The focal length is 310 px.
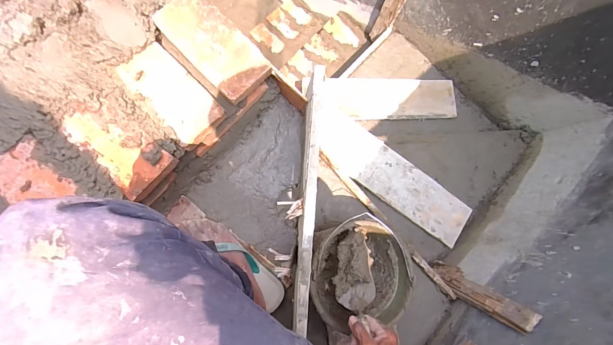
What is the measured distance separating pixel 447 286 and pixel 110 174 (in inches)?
34.77

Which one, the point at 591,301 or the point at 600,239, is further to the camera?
the point at 600,239

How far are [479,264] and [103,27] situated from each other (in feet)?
3.56

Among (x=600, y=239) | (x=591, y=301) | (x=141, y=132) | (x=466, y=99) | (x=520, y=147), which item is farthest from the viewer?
(x=466, y=99)

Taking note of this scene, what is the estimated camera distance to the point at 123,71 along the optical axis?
0.51 meters

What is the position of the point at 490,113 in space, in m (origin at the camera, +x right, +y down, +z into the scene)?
(0.796, -0.256, 1.348)

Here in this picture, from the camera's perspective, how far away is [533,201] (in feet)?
3.23

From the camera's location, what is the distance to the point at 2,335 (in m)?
0.17

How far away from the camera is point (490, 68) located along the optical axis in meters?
1.19

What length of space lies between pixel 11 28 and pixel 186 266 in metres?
0.50

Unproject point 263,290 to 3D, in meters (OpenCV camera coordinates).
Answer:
(-0.087, 0.240, 0.635)

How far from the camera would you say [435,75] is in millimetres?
1366

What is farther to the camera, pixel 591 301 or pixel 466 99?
pixel 466 99

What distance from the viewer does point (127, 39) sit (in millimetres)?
508

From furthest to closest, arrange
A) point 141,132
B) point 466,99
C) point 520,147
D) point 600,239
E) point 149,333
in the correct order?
1. point 466,99
2. point 520,147
3. point 600,239
4. point 141,132
5. point 149,333

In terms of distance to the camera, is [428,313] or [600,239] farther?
[428,313]

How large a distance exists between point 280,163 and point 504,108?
3.544 ft

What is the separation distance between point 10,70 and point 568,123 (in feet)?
5.08

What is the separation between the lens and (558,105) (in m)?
1.10

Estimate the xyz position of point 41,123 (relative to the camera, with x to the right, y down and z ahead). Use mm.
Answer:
(-412, -75, 485)

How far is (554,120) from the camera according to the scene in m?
1.16

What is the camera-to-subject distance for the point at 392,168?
3.591 feet

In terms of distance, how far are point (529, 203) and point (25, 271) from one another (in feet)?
3.90
